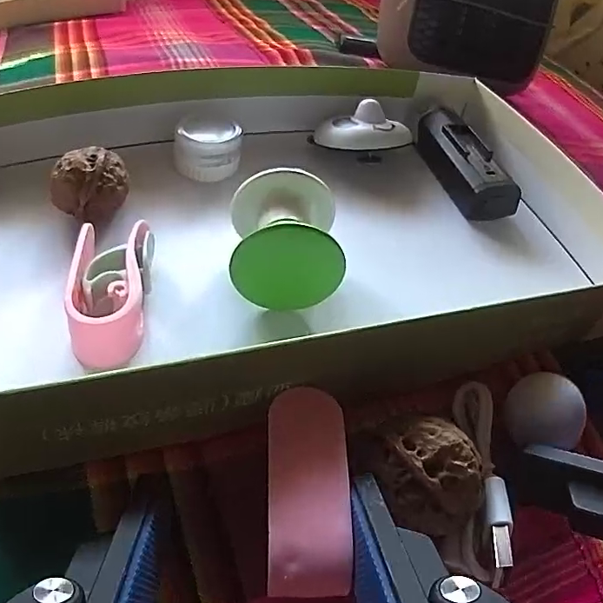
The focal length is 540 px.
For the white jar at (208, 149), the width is 26 mm.
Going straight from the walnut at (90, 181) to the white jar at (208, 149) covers 50 mm.
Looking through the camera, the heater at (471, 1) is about 253 mm away.
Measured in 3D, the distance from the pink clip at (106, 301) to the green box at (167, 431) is 43 mm.
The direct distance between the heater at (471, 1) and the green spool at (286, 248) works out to 245 mm.
